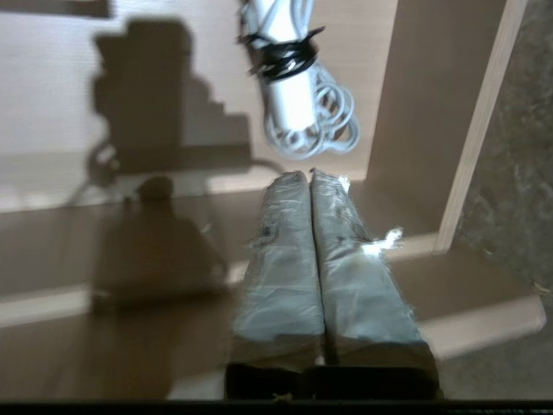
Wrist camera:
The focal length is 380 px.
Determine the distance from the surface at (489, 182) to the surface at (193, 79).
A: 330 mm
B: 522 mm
A: 330 mm

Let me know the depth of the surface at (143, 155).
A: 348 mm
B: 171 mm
A: 348 mm

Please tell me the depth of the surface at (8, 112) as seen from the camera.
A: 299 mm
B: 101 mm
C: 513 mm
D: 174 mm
A: 299 mm

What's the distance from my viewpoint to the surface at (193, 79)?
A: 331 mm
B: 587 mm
A: 331 mm

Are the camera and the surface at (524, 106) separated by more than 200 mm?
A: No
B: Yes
B: Yes

